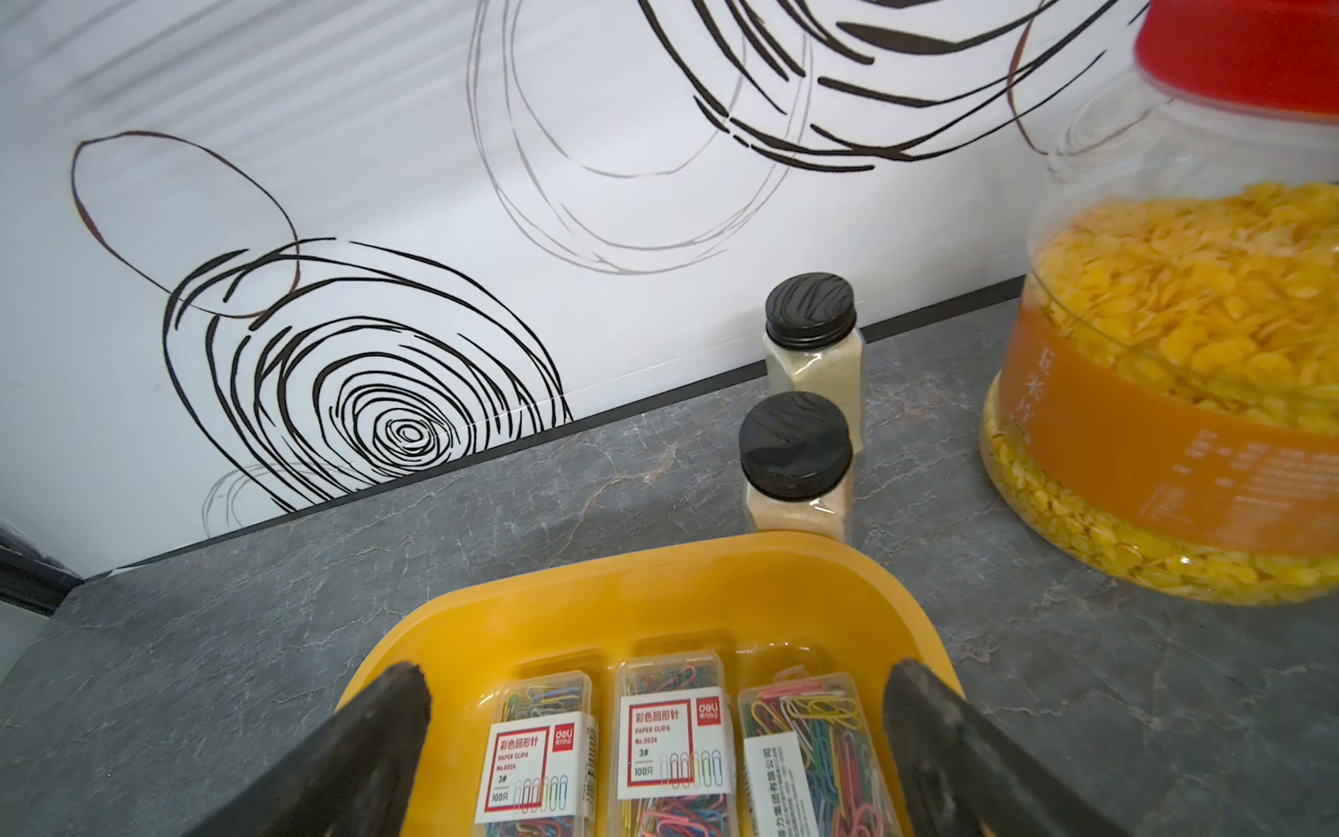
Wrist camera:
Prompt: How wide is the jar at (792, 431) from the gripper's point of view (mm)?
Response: 40 mm

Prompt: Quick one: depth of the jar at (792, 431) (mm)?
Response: 183 mm

